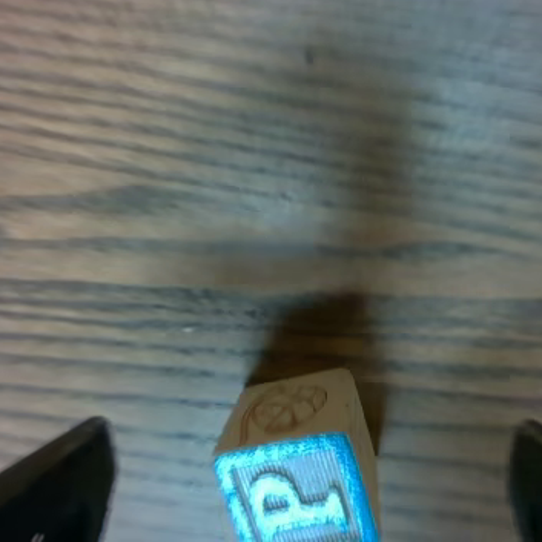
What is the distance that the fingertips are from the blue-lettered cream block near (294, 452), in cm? ~0.4cm
